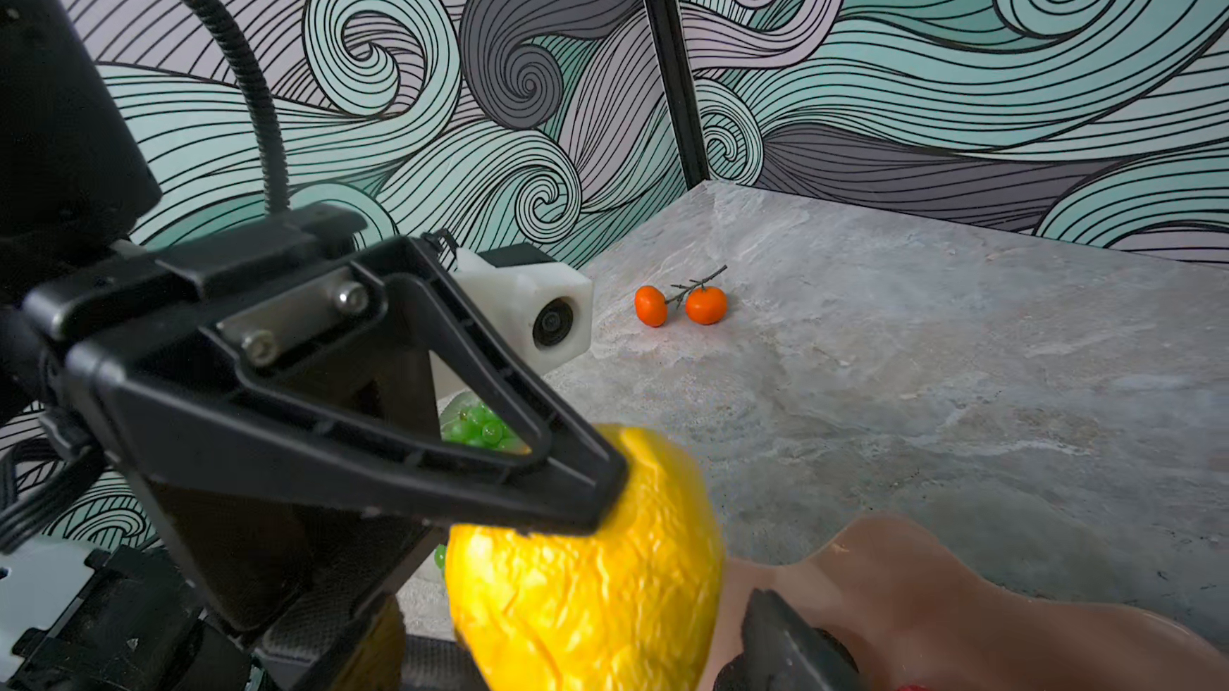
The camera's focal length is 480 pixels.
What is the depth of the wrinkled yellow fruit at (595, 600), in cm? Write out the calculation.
Real span ≈ 4.6 cm
Endpoints: (449, 600), (717, 600)
Span in pixels = 717 - 449 = 268 px
Distance from the camera = focal length · real span / span in pixels = 480 · 4.6 / 268 = 8.2 cm
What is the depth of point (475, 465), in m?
0.081
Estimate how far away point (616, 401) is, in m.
0.472
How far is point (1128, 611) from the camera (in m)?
0.187
